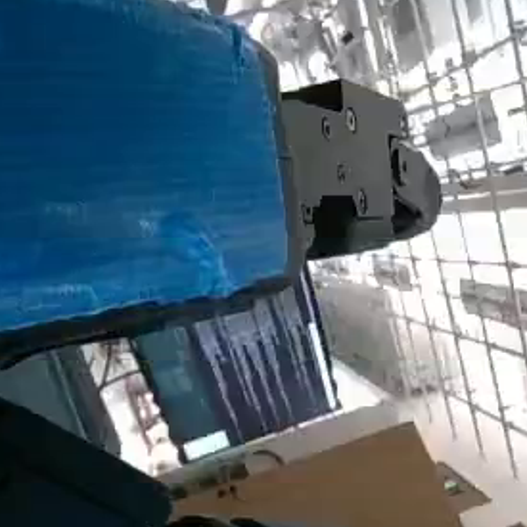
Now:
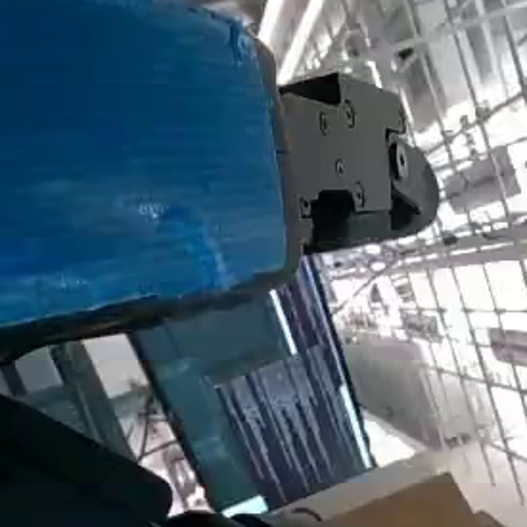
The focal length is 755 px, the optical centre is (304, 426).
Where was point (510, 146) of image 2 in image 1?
[494, 92]
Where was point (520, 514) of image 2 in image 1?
[479, 466]
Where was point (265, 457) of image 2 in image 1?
[223, 392]
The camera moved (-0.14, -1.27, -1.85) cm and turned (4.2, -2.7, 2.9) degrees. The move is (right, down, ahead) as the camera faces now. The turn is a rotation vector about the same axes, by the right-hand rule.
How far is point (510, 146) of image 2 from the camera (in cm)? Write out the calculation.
In image 1: (494, 92)
Lens distortion: small
Corrected for the turn = (494, 92) rotated by (-4.2, 2.7, -2.9) degrees = (511, 143)
Parallax in y = 143 - 146 = -3 px, too small to triangulate
Depth by eye ≈ 388.5 cm
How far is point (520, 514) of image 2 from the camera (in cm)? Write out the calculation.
In image 1: (479, 466)
Lens distortion: small
Corrected for the turn = (479, 466) rotated by (-4.2, 2.7, -2.9) degrees = (521, 513)
Parallax in x = 521 - 520 = 1 px, too small to triangulate
Depth by eye ≈ 473.2 cm
